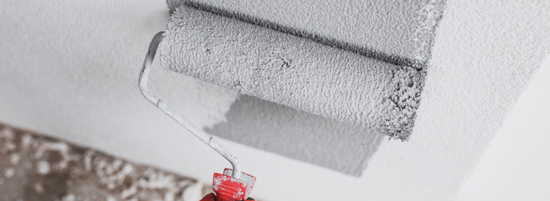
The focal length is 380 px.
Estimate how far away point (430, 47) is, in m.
0.333
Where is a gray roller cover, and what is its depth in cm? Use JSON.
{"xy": [293, 72], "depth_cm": 33.3}
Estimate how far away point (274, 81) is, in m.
0.337
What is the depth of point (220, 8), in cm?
36.3
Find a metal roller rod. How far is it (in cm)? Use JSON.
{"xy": [178, 115], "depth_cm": 36.8}
